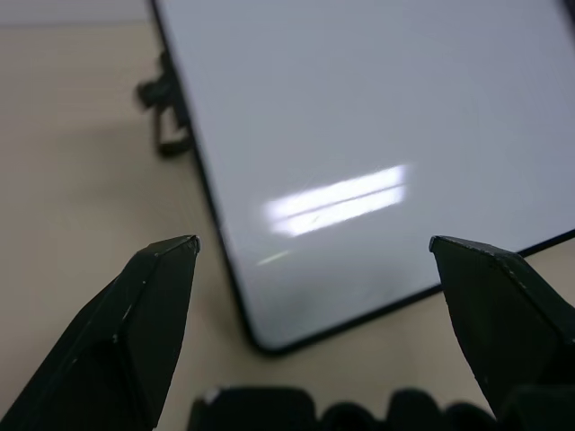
1. From the surface at (114, 294), how far is the surface at (262, 313)? Roughly is fine.
91 millimeters
2. Along the viewing direction, how far away is the surface at (488, 279)? Roughly is fine.
77 millimeters
3. How far into the scene is the surface at (173, 367), counting from the camera? Roughly is fine.
81 millimeters
4. Which is at a greater distance from the camera, the surface at (114, 294) or the surface at (236, 182)?
The surface at (236, 182)
5. In this picture, how far from the camera is the surface at (279, 291)? Roughly is fine.
155 millimeters
6. I want to know how far the surface at (262, 313) is from the camera. Roughly is fine.
151 millimeters
7. Camera distance of the surface at (167, 70)? Roughly is fine.
161 millimeters
